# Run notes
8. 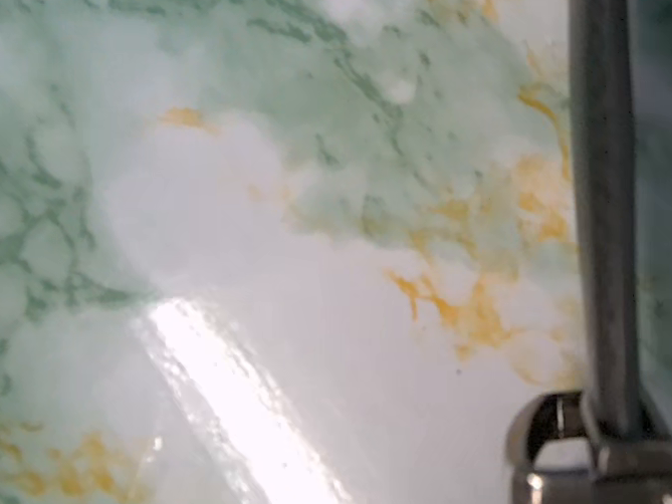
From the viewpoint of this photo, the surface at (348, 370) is 117 mm away.
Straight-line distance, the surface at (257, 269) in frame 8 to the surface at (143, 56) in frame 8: 44 mm.
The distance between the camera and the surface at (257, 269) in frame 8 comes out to 125 mm.
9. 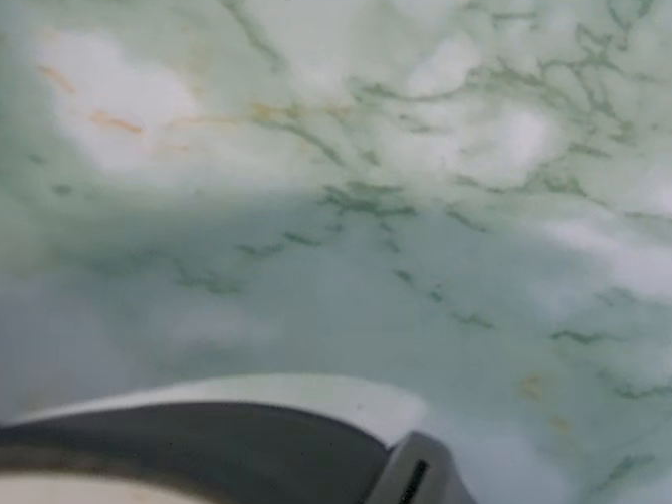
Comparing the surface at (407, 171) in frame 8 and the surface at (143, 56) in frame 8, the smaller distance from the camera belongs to the surface at (407, 171) in frame 8.
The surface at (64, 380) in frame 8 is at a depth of 134 mm.
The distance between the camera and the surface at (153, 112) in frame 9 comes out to 114 mm.
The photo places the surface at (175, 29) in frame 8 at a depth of 137 mm.
